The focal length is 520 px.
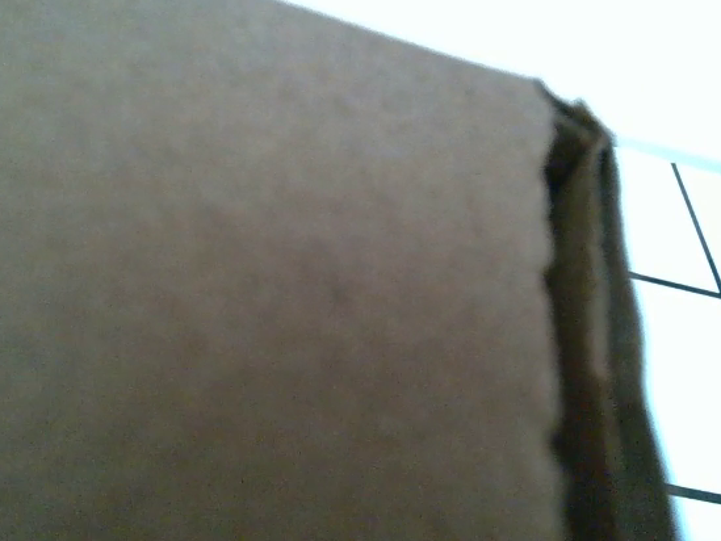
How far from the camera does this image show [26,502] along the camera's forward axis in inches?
5.32

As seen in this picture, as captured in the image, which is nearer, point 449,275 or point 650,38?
point 449,275

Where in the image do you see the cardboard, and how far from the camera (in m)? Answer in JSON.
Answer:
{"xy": [234, 315], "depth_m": 0.182}

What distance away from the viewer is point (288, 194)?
0.752 ft

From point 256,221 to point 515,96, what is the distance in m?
0.19

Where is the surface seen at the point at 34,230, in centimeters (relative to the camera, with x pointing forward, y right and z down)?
(18.8, -12.2, -1.5)

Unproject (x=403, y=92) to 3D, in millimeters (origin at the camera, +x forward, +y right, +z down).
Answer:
(291, 24, -100)

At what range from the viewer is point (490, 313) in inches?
8.68

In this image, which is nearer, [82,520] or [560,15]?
[82,520]

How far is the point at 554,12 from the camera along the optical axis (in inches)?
11.45

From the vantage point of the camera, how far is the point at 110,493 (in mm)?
142

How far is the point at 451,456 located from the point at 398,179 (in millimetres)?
131

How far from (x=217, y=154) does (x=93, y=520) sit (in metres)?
0.15

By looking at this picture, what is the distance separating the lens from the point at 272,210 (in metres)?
0.22

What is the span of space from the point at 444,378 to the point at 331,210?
0.09m

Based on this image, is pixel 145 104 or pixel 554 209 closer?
pixel 145 104

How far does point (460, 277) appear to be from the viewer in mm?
227

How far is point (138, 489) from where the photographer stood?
0.473 ft
